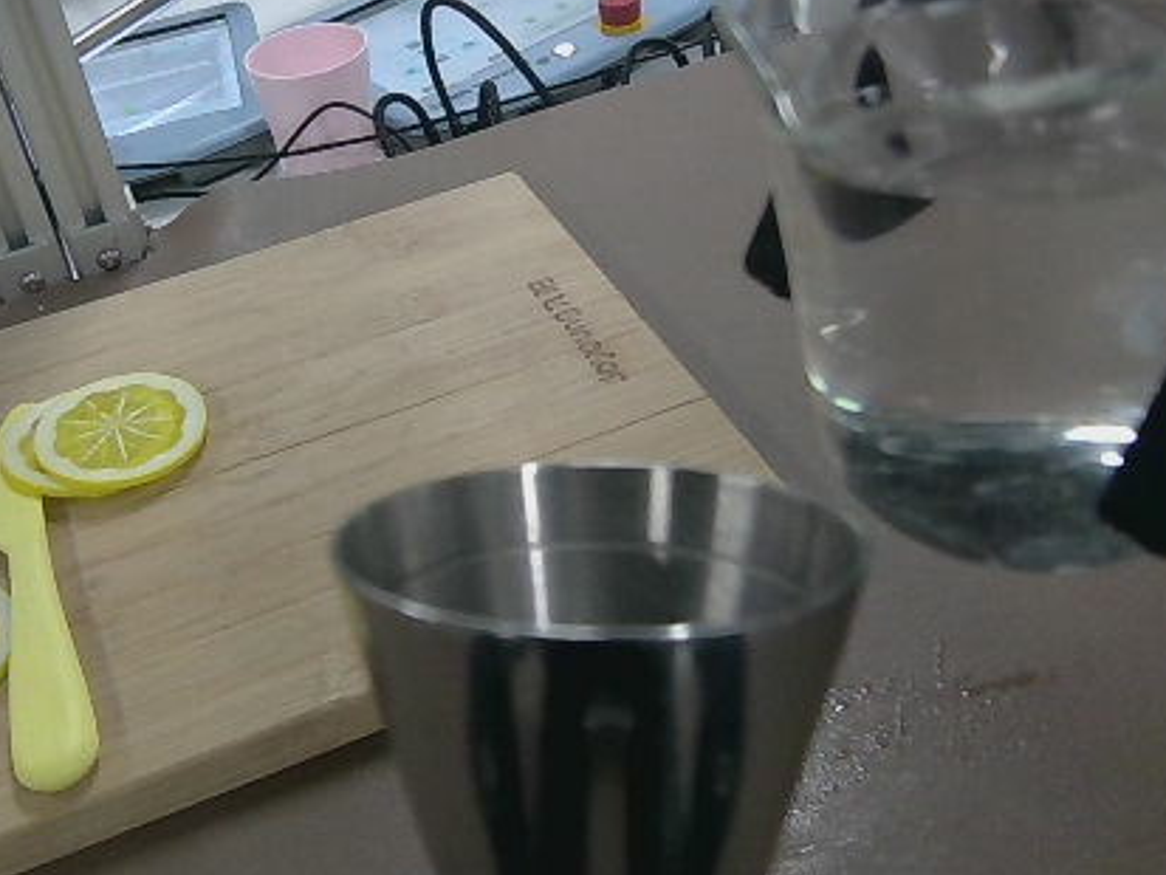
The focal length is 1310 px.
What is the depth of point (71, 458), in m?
0.430
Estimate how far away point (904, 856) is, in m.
0.313
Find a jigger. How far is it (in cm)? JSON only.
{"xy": [602, 644], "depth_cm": 10.0}
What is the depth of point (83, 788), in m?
0.339
